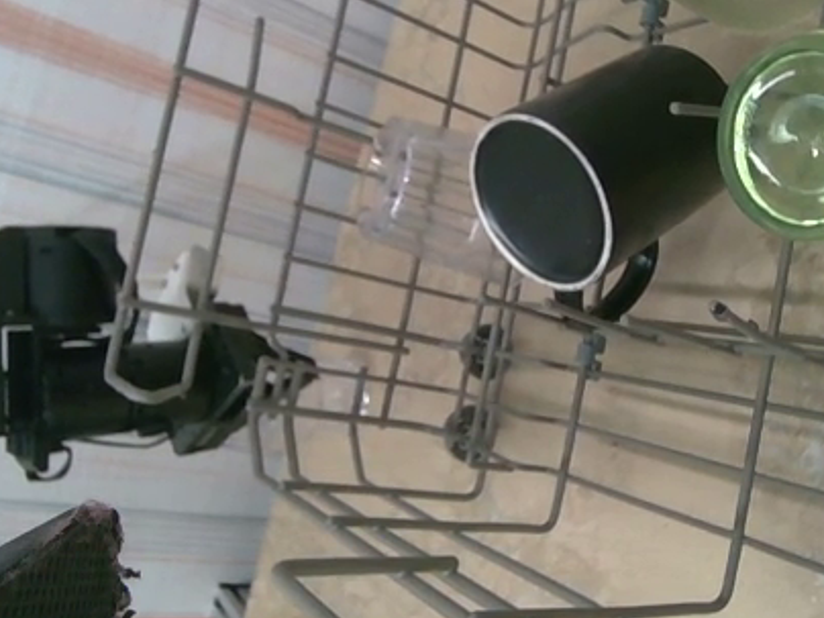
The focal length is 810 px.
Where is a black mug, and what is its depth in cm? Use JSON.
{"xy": [588, 168], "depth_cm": 30.6}
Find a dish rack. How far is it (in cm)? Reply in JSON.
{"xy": [502, 431], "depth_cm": 50.7}
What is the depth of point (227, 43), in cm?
77.2
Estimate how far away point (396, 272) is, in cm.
67.3
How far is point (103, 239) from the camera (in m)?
0.473
